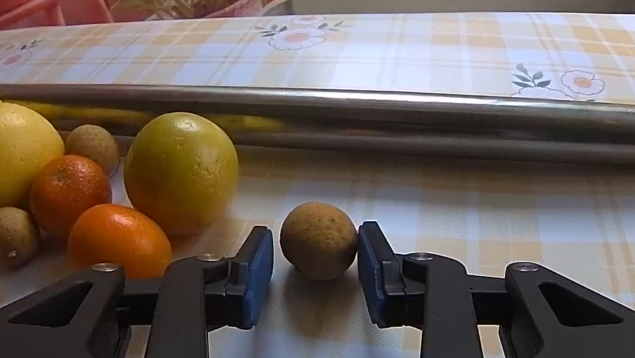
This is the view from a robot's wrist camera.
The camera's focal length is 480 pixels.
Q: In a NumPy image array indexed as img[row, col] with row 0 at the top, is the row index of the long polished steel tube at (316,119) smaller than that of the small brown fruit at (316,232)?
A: yes
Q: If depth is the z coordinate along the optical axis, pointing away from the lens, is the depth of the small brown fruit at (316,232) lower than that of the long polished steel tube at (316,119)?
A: yes
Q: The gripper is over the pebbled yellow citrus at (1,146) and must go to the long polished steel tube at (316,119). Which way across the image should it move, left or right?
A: right
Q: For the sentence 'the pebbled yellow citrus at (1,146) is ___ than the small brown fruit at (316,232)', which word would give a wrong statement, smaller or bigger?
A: smaller
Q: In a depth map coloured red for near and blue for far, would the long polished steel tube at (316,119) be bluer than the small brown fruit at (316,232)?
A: yes
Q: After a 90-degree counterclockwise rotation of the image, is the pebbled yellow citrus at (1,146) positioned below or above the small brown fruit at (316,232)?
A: below
